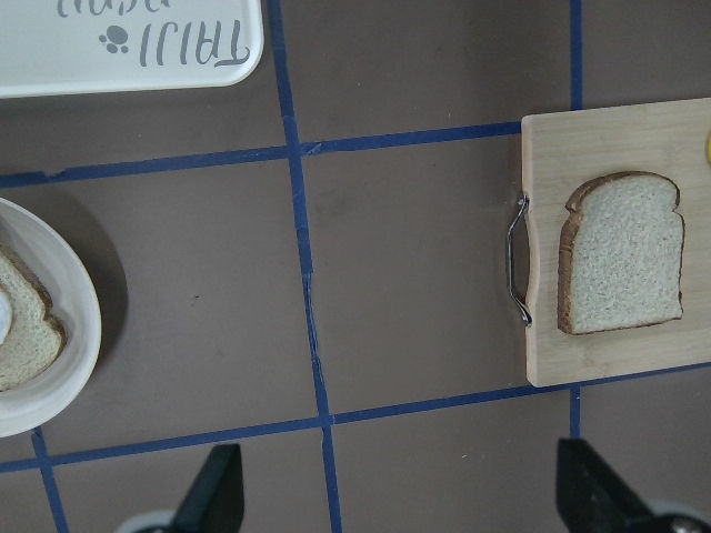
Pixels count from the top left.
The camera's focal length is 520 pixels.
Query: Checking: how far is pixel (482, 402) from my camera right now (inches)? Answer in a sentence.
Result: In this image, the depth of pixel (482, 402) is roughly 18.9 in.
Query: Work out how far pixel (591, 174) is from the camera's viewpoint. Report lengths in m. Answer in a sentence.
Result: The distance between the lens and pixel (591, 174) is 0.429 m.
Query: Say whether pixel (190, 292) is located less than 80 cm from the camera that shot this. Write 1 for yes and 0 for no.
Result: 1
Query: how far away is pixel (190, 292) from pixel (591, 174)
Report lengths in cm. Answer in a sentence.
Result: Pixel (591, 174) and pixel (190, 292) are 34.6 cm apart.
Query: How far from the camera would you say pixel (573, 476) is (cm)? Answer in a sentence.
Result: The camera is separated from pixel (573, 476) by 13.4 cm.
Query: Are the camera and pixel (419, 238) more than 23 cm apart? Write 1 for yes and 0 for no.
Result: 1
